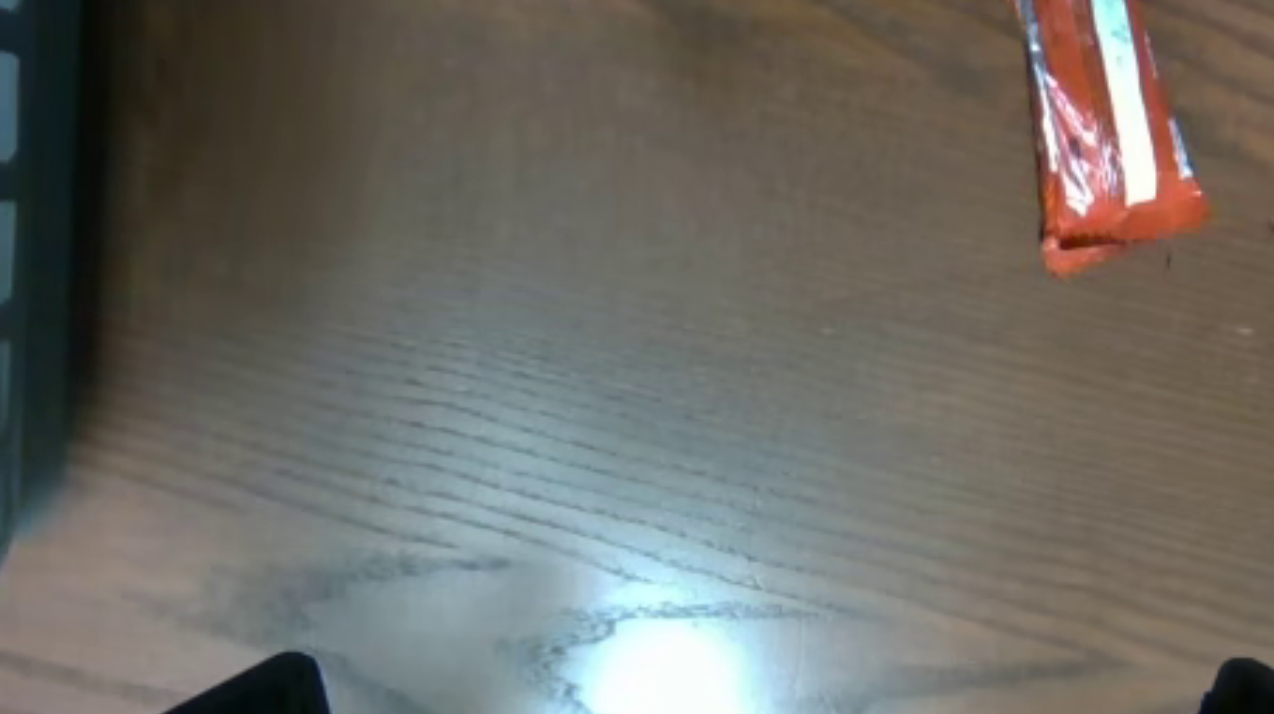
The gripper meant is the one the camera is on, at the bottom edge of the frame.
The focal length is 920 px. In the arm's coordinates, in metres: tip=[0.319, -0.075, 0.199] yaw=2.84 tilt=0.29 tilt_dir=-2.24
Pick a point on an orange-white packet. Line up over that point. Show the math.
Orange-white packet: at (1123, 198)
Where the gripper would land: (684, 370)
Gap right in the image ~ 0.134 m
Gap up in the image ~ 0.058 m
Image right, in the arm's axes = (cos(yaw), sin(yaw)) = (cos(2.84), sin(2.84)) = (-0.955, 0.297)
Image up, in the arm's axes = (-sin(yaw), cos(yaw)) = (-0.297, -0.955)
Move = gap right * image right + gap up * image up = 0.134 * (-0.955, 0.297) + 0.058 * (-0.297, -0.955) = (-0.145, -0.016) m
New position = tip + move = (0.319, -0.075) + (-0.145, -0.016) = (0.174, -0.091) m
Length of the move = sqrt((-0.145)**2 + (-0.016)**2) = 0.146 m
Already lined up (within 0.02 m)? 0.146 >= 0.02, so no
